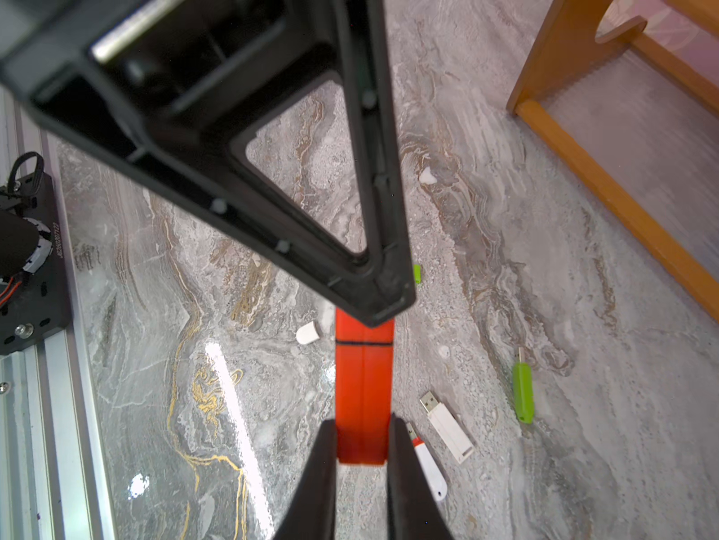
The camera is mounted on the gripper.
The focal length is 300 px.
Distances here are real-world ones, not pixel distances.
As the crow flies, point (x=601, y=313) to point (x=507, y=81) is 27.5 centimeters.
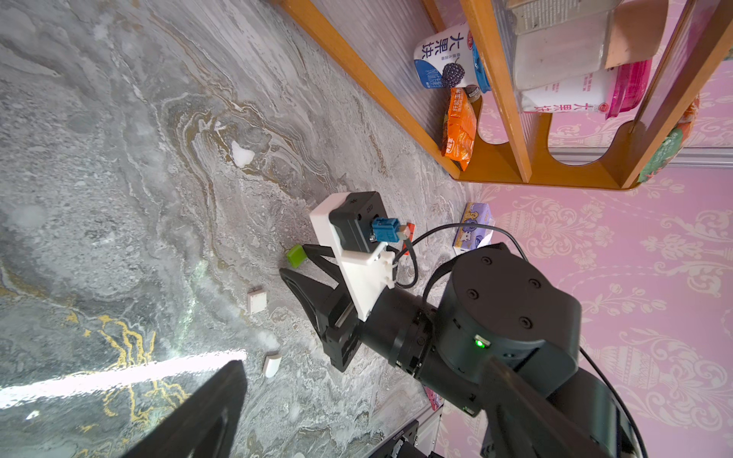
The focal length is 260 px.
As the crow flies, point (x=218, y=376) to point (x=104, y=45) is 19.4 centimeters.
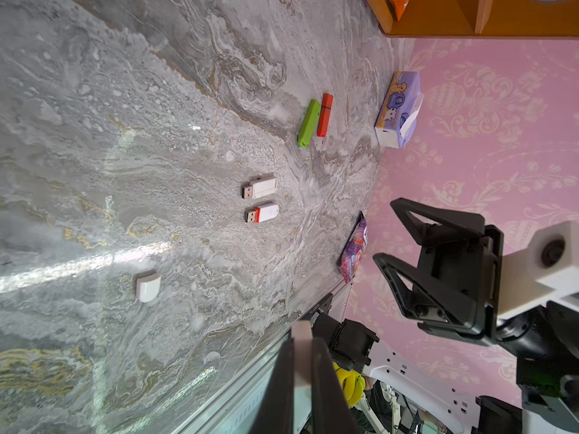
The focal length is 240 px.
As the crow flies, point (x=42, y=126) to point (x=418, y=116) is 77.8 centimeters.
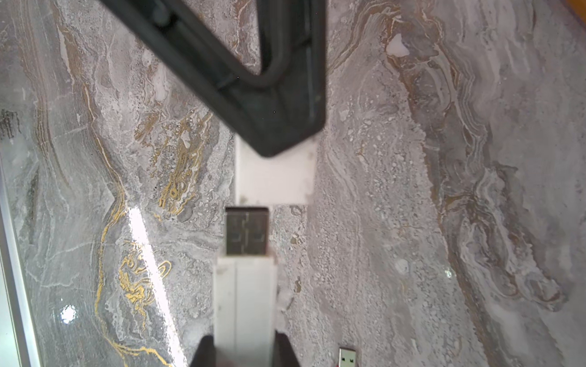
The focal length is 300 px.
As the crow flies, point (x=369, y=228) to point (x=409, y=325) is 7.2 centimeters.
